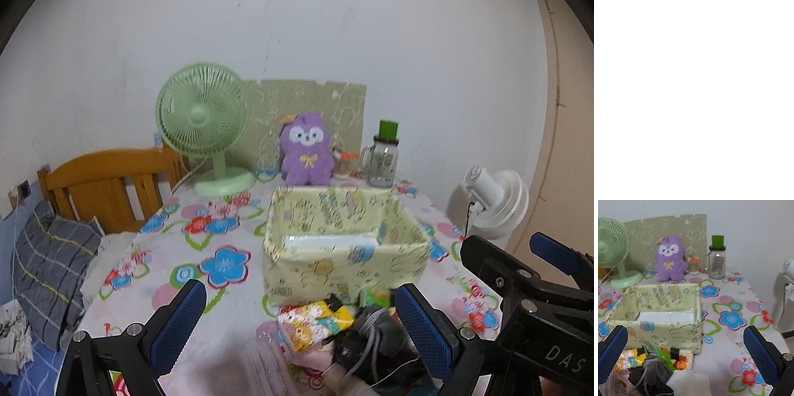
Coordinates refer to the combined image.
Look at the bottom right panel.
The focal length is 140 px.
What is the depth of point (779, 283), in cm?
74.4
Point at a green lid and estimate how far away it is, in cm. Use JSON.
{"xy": [718, 241], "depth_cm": 53.3}
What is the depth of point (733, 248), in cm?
67.1
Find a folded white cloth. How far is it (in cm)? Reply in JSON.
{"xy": [693, 392], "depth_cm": 17.0}
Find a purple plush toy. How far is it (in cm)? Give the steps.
Position in the image: (670, 258)
Edges: (656, 259), (684, 257)
Span in pixels = sqrt((684 - 656)^2 + (259 - 257)^2) = 28 px
True span ≈ 12.5 cm
Depth = focal length * true span / span in pixels = 140 * 12.5 / 28 = 62.5 cm
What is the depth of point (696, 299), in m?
0.303
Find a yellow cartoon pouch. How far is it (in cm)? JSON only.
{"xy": [628, 360], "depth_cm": 22.9}
